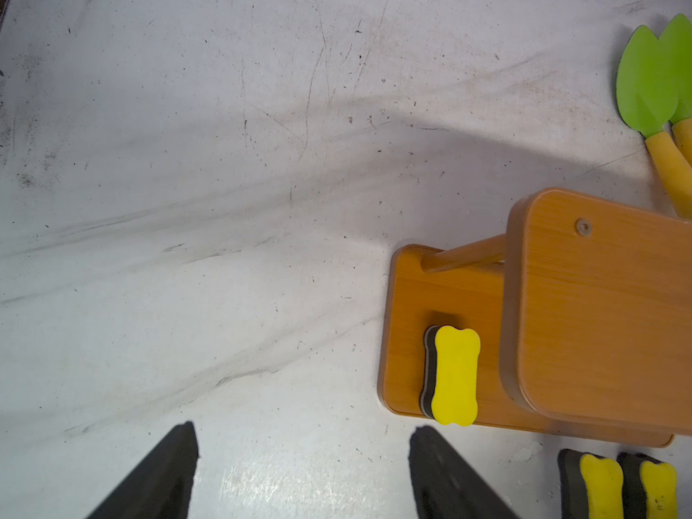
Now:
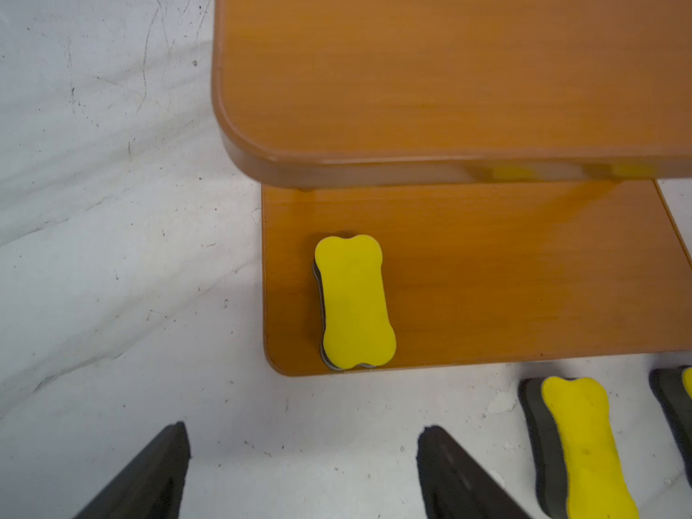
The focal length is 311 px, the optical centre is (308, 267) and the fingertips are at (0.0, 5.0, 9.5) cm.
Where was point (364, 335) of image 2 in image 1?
[458, 403]
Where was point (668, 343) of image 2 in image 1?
[637, 439]
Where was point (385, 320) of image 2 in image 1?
[474, 396]
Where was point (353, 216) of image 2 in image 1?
[459, 302]
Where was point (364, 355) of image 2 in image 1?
[456, 418]
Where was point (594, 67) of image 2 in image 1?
out of view
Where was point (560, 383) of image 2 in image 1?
[593, 460]
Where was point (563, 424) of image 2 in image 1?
[592, 490]
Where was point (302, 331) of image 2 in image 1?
[409, 384]
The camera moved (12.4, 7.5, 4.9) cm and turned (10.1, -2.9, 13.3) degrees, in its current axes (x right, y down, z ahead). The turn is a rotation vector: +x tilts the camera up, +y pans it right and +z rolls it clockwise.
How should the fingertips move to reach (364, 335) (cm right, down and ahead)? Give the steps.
In image 1: (458, 403)
Lens distortion: small
Without the rotation = (458, 403) rotated by (-10.1, 2.9, -13.3) degrees = (530, 433)
Parallax in x = 530 - 364 = 166 px
Pixels from centre = 530 - 308 = 222 px
Depth = (focal length * move right - pixels from centre * move ahead) / parallax = (311 * 12.4 - 222 * 4.9) / 166 = (3856.4 - 1087.8) / 166 = 2768.6 / 166 = 16.7 cm
Right of the camera ~ 3.0 cm
Down from the camera ~ 3.5 cm
From the fingertips = (right, down, depth) - fingertips = (3.0, 3.5, 16.7) - (0.0, 5.0, 9.5) = (3.0, -1.5, 7.2) cm
If I closed now, would that point be between the fingertips? no
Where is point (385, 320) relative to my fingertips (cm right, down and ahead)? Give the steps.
In image 1: (474, 396)
Lens distortion: small
Without the rotation = (474, 396) rotated by (-10.1, 2.9, -13.3) degrees = (546, 420)
Parallax in x = 546 - 385 = 161 px
Pixels from centre = 546 - 308 = 238 px
Depth = (focal length * move right - pixels from centre * move ahead) / parallax = (311 * 12.4 - 238 * 4.9) / 161 = (3856.4 - 1166.2) / 161 = 2690.2 / 161 = 16.7 cm
Right of the camera ~ 4.1 cm
Down from the camera ~ 2.7 cm
From the fingertips = (right, down, depth) - fingertips = (4.1, 2.7, 16.7) - (0.0, 5.0, 9.5) = (4.1, -2.3, 7.2) cm
If I closed now, would that point be between the fingertips? no
